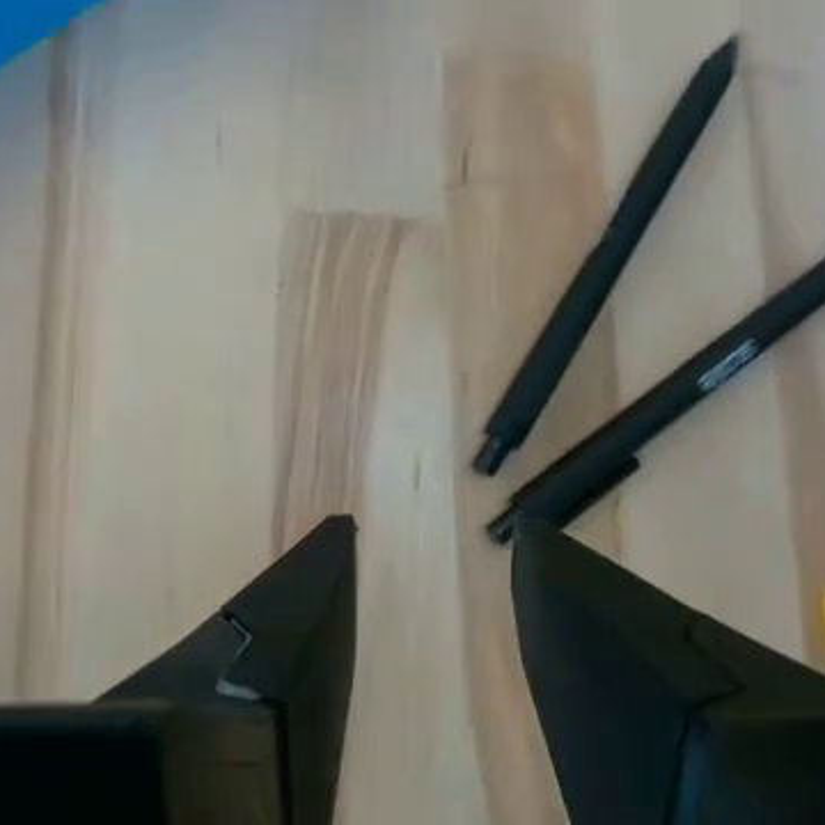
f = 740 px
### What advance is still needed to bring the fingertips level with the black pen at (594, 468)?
2.8 in

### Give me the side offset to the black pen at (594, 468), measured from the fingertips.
right 1.8 in

